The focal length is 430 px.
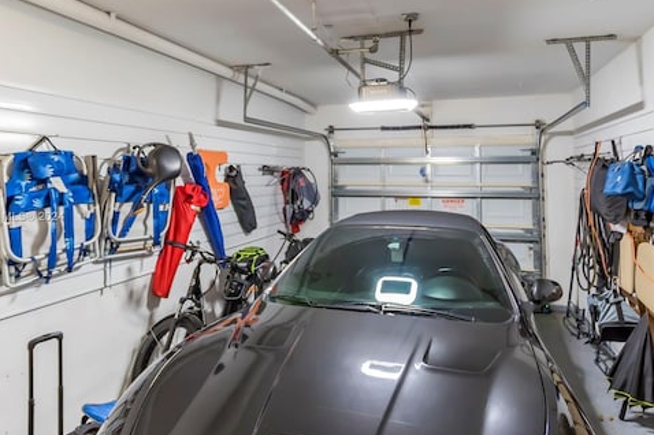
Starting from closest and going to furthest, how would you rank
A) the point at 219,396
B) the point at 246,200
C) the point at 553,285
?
1. the point at 219,396
2. the point at 553,285
3. the point at 246,200

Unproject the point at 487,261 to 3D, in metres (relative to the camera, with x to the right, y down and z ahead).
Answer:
(0.90, 0.25, 2.37)

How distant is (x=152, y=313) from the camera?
12.2 ft

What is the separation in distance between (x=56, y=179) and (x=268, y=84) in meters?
3.21

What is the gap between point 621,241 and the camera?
3.79 meters

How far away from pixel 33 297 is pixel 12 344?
29 centimetres

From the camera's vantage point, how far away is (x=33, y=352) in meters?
2.63

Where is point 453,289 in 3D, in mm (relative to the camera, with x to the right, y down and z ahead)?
(652, 369, 2189)

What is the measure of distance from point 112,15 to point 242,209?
2.49 metres

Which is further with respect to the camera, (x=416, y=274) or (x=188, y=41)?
(x=188, y=41)

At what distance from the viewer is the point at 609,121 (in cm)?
449

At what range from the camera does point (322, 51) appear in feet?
13.2

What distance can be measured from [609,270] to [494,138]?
2.59 meters

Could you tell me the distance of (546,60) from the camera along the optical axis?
173 inches

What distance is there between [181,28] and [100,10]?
0.60 m

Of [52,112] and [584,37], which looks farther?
[584,37]

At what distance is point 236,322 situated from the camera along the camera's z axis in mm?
2061

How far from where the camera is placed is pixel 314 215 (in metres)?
7.03

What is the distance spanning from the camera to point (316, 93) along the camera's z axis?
6070 millimetres

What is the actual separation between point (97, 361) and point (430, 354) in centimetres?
264

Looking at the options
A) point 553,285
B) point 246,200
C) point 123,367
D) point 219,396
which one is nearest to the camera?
point 219,396

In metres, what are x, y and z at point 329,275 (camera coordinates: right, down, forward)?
(0.01, 0.33, 2.41)

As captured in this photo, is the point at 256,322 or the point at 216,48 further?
the point at 216,48
